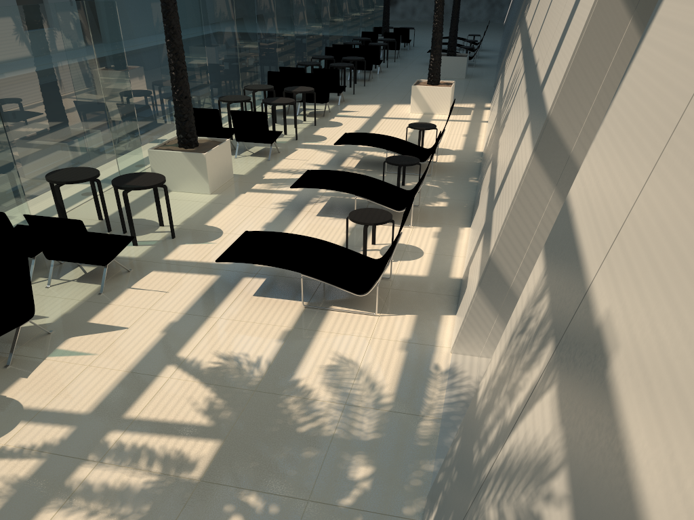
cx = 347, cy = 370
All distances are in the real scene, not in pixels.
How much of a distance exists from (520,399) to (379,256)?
545 cm

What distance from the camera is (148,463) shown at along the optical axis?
4.44 metres

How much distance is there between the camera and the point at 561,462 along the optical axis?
1734 mm

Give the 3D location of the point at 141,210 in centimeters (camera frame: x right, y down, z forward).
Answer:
(-311, -242, 897)

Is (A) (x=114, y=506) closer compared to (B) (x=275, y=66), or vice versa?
(A) (x=114, y=506)

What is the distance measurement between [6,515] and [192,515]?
4.12 feet

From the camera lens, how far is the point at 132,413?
494cm

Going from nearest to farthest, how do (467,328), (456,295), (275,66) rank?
(467,328)
(456,295)
(275,66)

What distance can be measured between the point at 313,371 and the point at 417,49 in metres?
25.8

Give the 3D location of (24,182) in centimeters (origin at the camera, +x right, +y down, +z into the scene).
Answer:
(-435, -253, 797)

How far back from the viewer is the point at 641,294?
155cm

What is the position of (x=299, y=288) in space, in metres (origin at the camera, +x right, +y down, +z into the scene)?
(-0.56, -0.95, 6.88)

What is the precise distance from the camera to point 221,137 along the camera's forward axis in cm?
1139

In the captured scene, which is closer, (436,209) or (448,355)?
(448,355)

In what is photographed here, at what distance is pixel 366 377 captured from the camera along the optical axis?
540cm

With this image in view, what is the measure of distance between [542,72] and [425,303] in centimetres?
254

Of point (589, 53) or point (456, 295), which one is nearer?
point (589, 53)

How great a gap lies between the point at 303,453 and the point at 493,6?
43.9m

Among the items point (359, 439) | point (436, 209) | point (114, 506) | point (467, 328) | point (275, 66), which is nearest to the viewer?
point (114, 506)

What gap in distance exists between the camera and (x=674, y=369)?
125 cm

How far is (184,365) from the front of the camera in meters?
5.52

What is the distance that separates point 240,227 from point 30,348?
11.8 ft

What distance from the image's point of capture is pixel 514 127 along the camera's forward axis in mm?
6757
